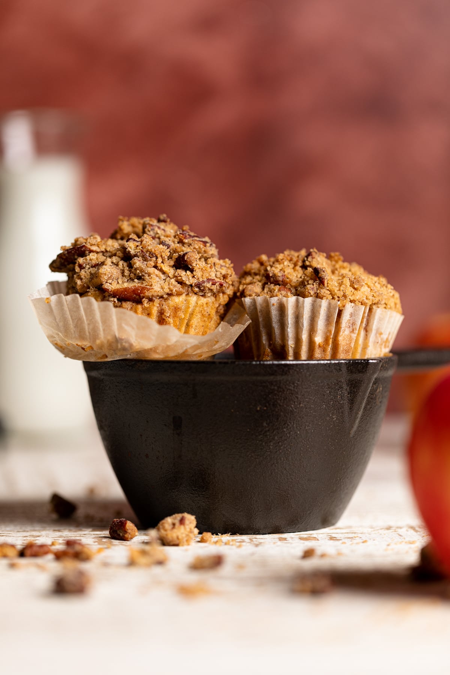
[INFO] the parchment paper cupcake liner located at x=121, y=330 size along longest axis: 7.8 cm
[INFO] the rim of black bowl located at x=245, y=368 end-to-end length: 12.0 cm
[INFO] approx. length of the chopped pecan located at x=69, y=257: 1.8 cm
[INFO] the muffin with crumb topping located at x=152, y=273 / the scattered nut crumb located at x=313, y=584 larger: the muffin with crumb topping
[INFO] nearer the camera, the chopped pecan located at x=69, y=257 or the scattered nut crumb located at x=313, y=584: the scattered nut crumb
